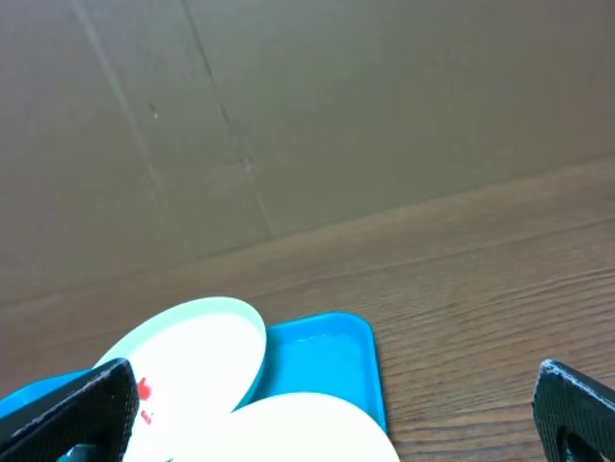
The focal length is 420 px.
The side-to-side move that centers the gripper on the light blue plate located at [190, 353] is 147 millimetres left.
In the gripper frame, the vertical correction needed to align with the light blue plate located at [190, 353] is 217 millimetres down.
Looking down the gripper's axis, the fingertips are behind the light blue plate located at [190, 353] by 257 millimetres.
